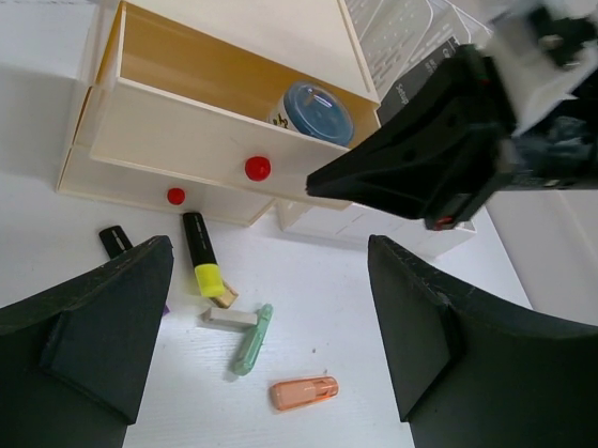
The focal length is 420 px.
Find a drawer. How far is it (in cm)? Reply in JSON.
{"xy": [86, 179], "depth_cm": 41.0}
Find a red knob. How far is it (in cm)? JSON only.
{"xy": [257, 166], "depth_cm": 30.0}
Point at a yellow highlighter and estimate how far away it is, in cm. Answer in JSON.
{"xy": [208, 273], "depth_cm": 44.1}
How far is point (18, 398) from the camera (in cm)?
6.6
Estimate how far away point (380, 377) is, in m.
0.527
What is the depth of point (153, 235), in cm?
45.7
